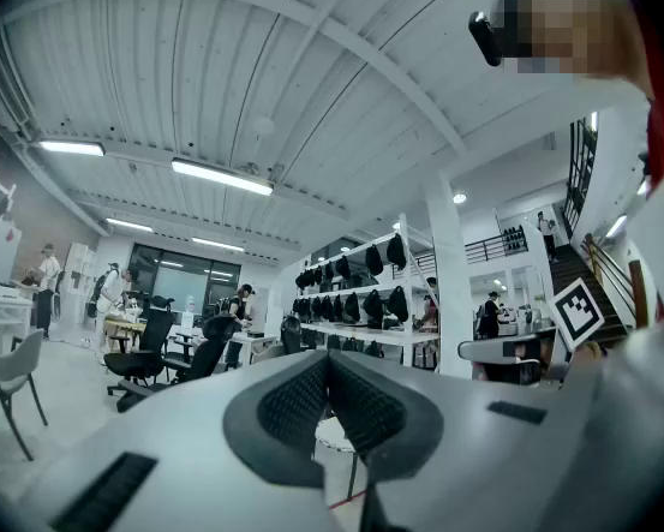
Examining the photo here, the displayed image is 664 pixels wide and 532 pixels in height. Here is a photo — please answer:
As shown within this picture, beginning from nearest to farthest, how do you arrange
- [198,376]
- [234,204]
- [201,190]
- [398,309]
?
[198,376]
[398,309]
[201,190]
[234,204]

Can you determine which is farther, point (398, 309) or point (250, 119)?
point (250, 119)

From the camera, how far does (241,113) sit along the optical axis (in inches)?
51.68

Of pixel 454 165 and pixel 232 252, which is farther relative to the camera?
pixel 232 252

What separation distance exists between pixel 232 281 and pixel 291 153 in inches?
164.73

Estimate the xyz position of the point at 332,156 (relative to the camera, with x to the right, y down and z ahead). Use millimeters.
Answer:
(10, -1278, 1920)

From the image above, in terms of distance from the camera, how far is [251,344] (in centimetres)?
224.5

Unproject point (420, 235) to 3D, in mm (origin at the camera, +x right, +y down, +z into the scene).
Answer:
(826, -276, 1585)

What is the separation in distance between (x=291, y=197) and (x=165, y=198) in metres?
2.515

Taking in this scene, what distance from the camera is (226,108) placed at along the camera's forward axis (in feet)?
4.050

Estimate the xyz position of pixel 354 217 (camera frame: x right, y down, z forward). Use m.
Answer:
(0.370, -0.773, 2.844)

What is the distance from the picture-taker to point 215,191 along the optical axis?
97.14 inches

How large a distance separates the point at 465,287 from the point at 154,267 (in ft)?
20.863

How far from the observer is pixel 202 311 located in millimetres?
4210

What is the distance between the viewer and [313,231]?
387.8 centimetres

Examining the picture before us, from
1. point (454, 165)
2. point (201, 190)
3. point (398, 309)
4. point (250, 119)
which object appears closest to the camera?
point (398, 309)

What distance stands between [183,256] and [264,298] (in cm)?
265.8

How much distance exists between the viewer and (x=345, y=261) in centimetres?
193.7

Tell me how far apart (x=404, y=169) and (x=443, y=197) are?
0.704 meters

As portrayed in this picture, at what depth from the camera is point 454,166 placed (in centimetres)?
163.5

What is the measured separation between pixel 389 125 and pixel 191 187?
295.1cm

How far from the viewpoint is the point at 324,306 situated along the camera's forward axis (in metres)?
2.061

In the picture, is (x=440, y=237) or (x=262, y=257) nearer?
(x=440, y=237)
